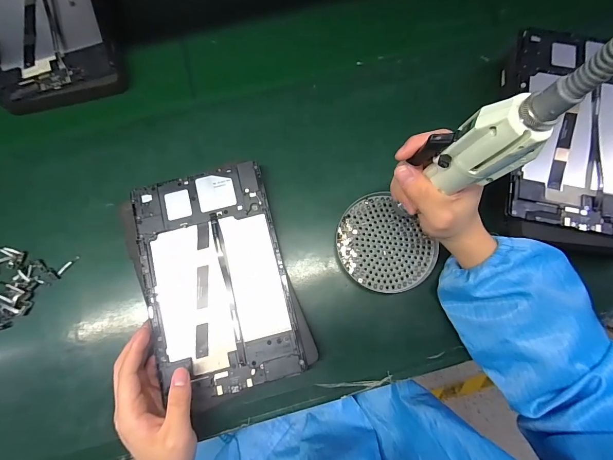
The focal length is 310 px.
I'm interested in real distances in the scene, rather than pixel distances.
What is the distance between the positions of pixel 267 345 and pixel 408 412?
0.187m

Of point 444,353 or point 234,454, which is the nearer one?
point 444,353

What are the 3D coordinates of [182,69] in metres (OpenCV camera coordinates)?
(-0.171, -0.222, 0.431)

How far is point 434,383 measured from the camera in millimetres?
1038

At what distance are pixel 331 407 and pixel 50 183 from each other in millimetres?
487

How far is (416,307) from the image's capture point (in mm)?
352

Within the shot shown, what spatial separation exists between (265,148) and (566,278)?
0.356m

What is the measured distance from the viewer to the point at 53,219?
15.25 inches

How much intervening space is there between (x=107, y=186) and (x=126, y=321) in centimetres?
17.3

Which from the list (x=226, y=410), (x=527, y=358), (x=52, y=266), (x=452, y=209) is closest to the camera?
(x=452, y=209)

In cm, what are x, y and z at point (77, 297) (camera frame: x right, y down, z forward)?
(-26.9, 7.9, 36.7)

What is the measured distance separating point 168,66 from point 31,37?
0.182 m

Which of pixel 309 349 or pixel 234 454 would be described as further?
pixel 234 454

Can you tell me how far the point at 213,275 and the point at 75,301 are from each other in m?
0.171

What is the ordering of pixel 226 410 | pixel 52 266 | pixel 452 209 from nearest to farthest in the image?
pixel 452 209 < pixel 226 410 < pixel 52 266

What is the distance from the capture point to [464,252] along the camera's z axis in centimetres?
31.0

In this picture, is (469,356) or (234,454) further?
(234,454)

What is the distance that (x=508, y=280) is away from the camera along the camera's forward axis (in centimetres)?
29.2

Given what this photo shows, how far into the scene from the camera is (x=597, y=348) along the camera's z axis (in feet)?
0.933

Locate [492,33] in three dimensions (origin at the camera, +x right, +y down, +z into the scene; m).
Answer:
(0.261, -0.276, 0.439)

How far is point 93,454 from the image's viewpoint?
333 millimetres

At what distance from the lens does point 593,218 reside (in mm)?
323

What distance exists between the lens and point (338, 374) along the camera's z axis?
1.139ft
